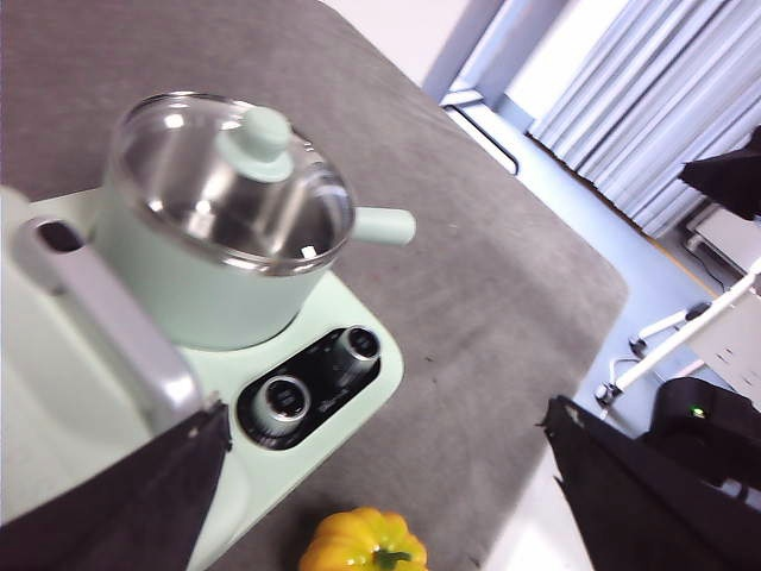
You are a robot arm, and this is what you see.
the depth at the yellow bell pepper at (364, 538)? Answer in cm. Approximately 34.5 cm.
